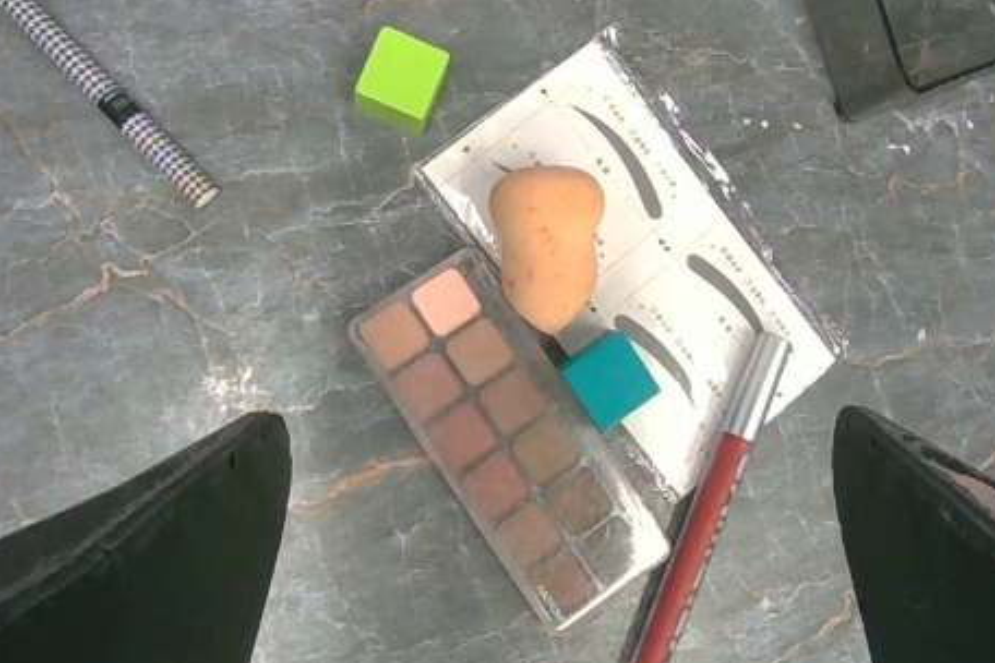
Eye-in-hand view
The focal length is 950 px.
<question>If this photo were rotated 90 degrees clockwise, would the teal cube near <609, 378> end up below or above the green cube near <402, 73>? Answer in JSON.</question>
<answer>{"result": "below"}</answer>
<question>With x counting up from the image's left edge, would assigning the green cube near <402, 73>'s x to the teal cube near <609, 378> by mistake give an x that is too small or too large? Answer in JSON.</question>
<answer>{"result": "too small"}</answer>
